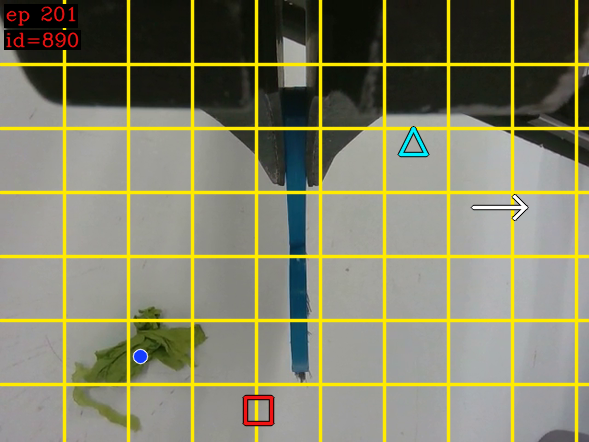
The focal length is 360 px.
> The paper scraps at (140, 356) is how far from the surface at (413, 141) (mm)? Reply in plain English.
Going straight from the surface at (413, 141) to the paper scraps at (140, 356) covers 404 millimetres.
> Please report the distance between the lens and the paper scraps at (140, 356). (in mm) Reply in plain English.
Looking through the camera, the paper scraps at (140, 356) is about 336 millimetres away.
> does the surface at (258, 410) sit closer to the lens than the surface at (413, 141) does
Yes
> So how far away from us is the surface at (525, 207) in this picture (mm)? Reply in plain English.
The camera sees the surface at (525, 207) at a depth of 528 millimetres.
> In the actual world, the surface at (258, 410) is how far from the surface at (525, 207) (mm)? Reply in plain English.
In the real scene, the surface at (258, 410) and the surface at (525, 207) are separated by 466 millimetres, point to point.
